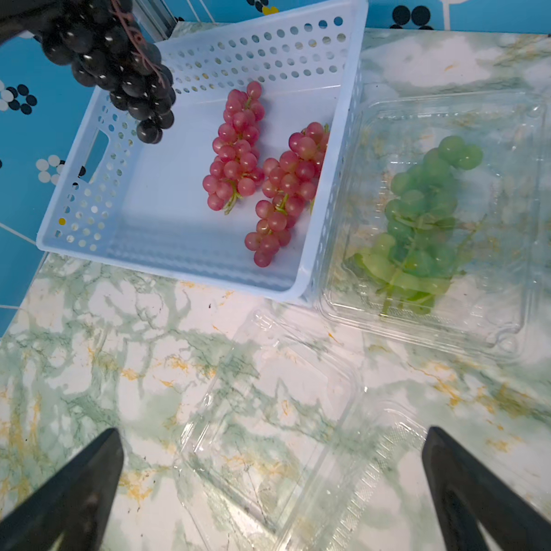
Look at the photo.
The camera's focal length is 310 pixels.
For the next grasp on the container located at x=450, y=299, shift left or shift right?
Right.
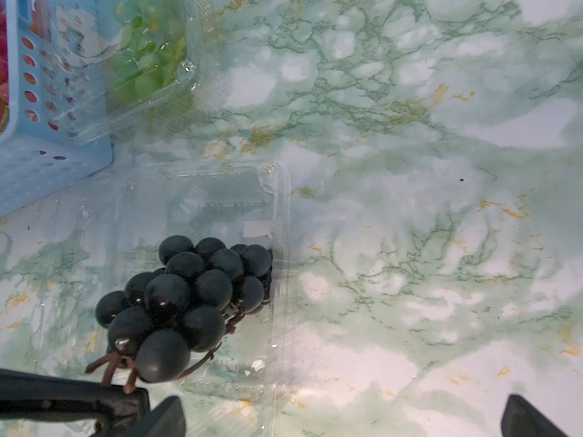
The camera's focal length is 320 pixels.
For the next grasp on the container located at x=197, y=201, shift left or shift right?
Left.
